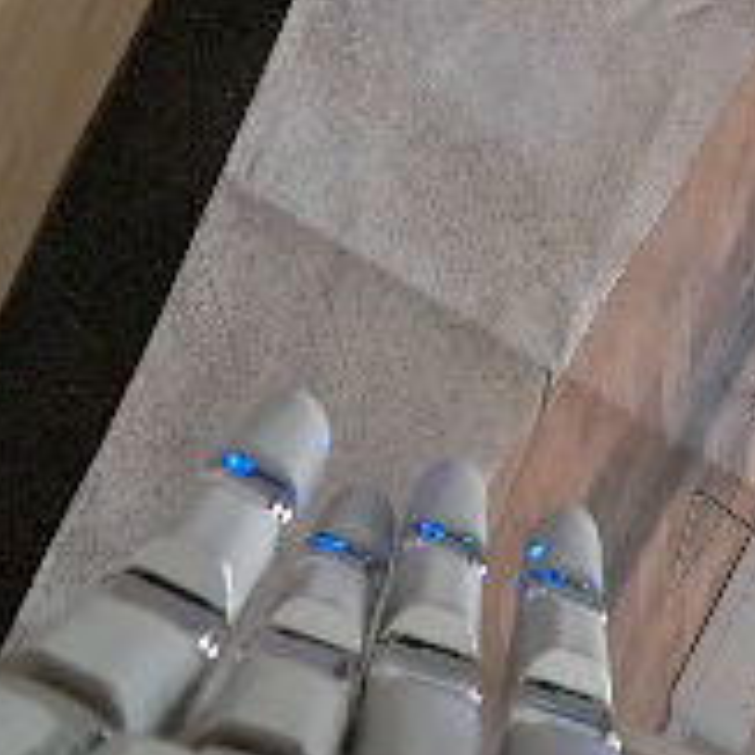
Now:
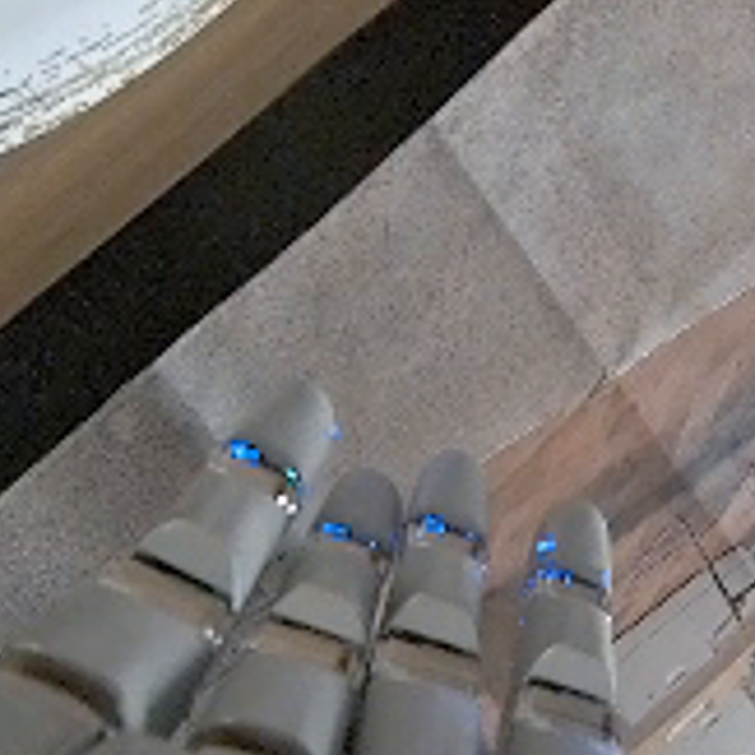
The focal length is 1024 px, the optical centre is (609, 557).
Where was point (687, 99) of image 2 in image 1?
[512, 9]
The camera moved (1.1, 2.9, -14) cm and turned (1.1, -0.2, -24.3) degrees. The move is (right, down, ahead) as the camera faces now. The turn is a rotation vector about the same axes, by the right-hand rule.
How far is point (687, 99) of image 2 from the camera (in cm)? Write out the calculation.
Same point in image 1: (512, 9)
Lens distortion: small, but non-square pixels can throw off triangulation
Depth ≈ 69.7 cm
